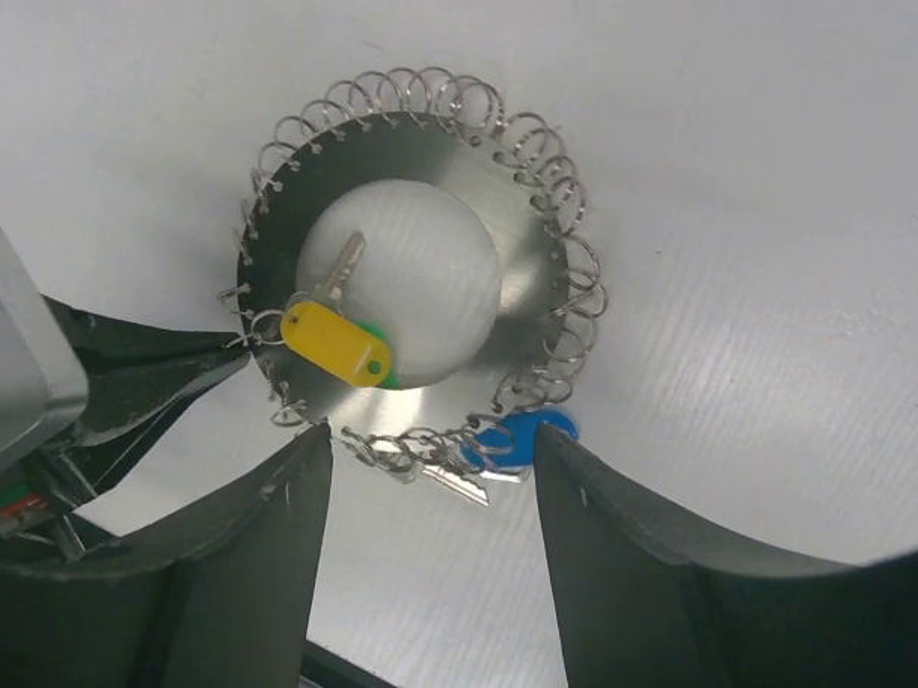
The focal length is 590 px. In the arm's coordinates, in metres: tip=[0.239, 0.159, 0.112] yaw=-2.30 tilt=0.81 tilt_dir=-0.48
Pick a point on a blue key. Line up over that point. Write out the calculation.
Blue key: at (519, 438)
Where the gripper would land: (499, 380)
Gap right in the image ≈ 0.010 m
Gap up in the image ≈ -0.026 m
Image right, in the arm's axes = (cos(yaw), sin(yaw)) = (cos(-2.30), sin(-2.30)) = (-0.666, -0.746)
Image up, in the arm's axes = (-sin(yaw), cos(yaw)) = (0.746, -0.666)
Move = gap right × image right + gap up × image up = 0.010 × (-0.666, -0.746) + (-0.026) × (0.746, -0.666) = (-0.026, 0.010) m
Goal = tip + move = (0.239, 0.159) + (-0.026, 0.010) = (0.213, 0.169) m
Length of the move = √((-0.026)² + 0.010²) = 0.028 m
Lined up to begin with (within 0.02 m)? 0.028 ≥ 0.02, so no
